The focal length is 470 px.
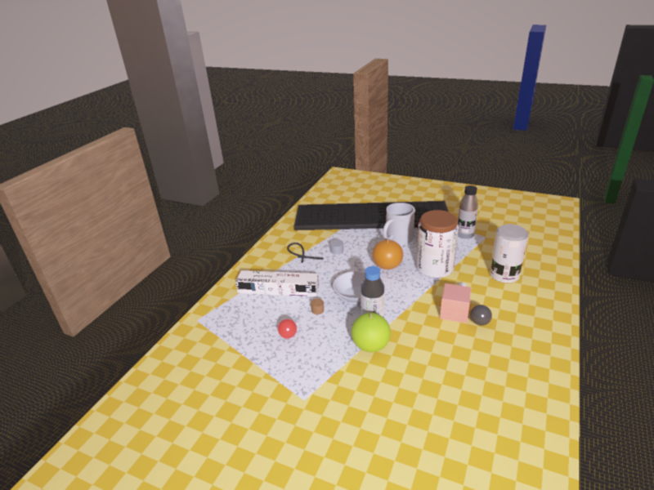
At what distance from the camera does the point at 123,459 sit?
759mm

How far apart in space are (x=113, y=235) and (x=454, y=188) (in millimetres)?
1496

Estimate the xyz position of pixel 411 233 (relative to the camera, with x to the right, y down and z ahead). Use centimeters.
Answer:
(21.9, -2.9, 122.8)

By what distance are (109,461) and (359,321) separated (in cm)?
47.8

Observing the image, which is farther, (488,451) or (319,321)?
(319,321)

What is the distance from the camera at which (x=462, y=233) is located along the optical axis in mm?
1233

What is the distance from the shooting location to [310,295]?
1.073m

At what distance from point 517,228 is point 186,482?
0.813 m

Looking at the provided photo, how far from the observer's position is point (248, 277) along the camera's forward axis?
1.092m

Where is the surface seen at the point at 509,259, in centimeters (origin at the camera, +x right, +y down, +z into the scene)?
(40.0, 3.1, 103.8)

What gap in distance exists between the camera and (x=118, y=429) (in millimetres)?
808

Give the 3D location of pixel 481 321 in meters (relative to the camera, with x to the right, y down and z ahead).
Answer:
(0.308, 0.152, 0.944)

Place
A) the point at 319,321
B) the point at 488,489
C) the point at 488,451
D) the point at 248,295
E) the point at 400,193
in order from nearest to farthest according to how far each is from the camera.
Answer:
the point at 488,489
the point at 488,451
the point at 319,321
the point at 248,295
the point at 400,193

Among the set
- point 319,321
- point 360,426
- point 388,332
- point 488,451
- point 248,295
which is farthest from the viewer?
point 248,295

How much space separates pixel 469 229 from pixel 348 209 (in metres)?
0.346

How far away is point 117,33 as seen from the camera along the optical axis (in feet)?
8.282

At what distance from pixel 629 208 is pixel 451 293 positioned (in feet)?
4.817

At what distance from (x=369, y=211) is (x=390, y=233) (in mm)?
151

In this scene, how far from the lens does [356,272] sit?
1093 millimetres

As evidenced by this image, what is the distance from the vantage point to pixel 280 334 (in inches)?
37.37

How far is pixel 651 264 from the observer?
81.16 inches

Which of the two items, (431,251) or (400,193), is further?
(400,193)
